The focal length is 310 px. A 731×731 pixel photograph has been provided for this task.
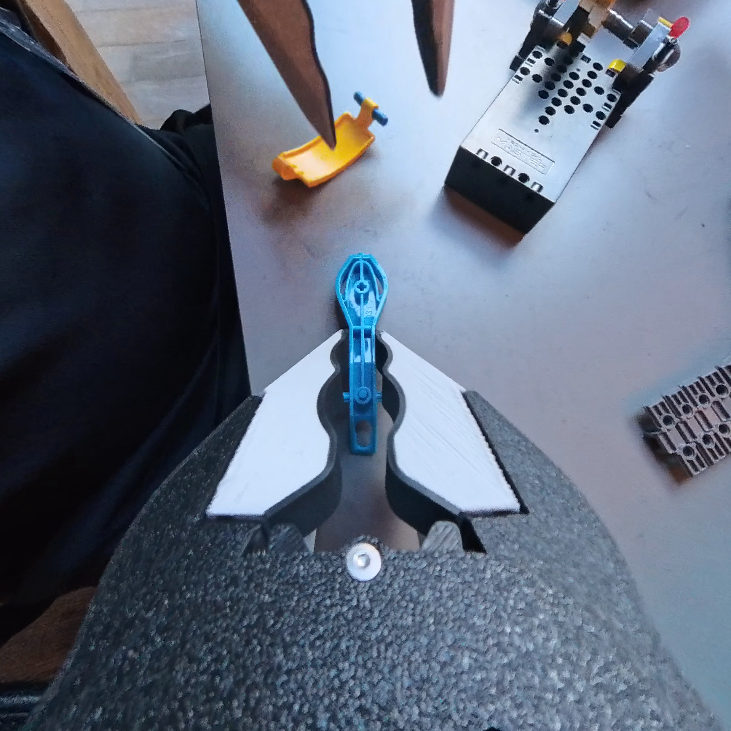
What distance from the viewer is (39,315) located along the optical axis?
131mm

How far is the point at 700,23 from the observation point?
228 mm

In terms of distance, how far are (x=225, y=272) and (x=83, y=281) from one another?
0.08m

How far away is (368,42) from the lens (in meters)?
0.20

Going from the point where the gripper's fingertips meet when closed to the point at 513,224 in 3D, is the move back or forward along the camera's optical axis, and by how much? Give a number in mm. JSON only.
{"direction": "forward", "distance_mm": 22}

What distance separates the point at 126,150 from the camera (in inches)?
6.94

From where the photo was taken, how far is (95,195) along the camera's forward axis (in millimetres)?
154

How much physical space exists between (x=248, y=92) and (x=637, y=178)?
0.24 meters

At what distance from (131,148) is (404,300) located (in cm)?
18.5

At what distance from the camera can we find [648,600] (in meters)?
0.14

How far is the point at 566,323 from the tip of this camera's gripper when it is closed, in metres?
0.11

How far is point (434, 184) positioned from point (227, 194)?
4.58 inches

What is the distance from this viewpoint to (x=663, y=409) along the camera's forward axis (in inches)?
6.00

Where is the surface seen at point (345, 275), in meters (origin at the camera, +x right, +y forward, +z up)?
(-0.010, 0.157, 0.046)

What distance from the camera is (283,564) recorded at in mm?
51

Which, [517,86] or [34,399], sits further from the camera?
[517,86]

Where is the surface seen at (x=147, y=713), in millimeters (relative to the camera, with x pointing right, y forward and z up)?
(-26, 37, -42)

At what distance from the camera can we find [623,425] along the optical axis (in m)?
0.16

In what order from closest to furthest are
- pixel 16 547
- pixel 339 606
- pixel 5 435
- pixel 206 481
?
pixel 339 606 → pixel 206 481 → pixel 5 435 → pixel 16 547

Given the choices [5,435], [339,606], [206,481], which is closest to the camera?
[339,606]

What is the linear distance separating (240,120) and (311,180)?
0.201 feet

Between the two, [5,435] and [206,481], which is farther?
[5,435]

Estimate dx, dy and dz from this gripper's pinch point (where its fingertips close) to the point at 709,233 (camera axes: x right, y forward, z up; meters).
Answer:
(0.210, 0.034, 0.067)

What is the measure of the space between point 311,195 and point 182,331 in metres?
0.11

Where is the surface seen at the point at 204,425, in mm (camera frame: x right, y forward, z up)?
(-105, 200, -39)

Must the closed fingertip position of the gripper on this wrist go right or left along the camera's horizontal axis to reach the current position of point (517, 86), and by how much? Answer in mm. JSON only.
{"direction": "right", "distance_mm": 84}

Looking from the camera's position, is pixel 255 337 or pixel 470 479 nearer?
pixel 470 479
